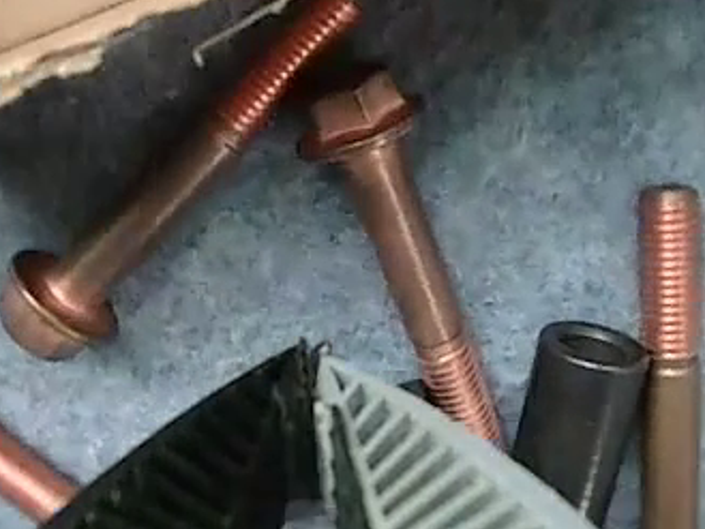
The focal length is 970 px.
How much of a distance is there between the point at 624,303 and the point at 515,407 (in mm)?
26

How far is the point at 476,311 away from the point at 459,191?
2.1 centimetres

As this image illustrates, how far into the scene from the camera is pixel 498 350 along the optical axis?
0.167m

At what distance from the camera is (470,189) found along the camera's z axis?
158mm

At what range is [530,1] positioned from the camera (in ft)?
0.488

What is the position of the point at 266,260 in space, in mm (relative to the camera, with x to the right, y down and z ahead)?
(-14, -1, 163)

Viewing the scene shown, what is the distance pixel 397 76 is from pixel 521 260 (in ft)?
0.122

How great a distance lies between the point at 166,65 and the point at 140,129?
0.011m

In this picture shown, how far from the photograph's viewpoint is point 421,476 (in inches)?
4.22

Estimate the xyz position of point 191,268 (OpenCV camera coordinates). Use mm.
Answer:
(-27, 1, 163)

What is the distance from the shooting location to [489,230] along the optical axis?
16.0 centimetres

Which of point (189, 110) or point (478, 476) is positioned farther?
point (189, 110)

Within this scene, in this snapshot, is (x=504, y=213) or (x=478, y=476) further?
(x=504, y=213)

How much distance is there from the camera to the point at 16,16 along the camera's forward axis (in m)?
0.148

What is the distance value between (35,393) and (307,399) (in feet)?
0.219

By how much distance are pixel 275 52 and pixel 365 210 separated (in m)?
0.028

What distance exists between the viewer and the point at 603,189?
6.21 inches

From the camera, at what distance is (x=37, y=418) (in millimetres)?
172

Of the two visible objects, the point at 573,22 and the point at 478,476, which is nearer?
the point at 478,476

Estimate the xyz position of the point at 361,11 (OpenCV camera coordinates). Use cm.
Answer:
(0.1, -3.9, 14.8)

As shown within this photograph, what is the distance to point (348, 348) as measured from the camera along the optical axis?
0.167 m
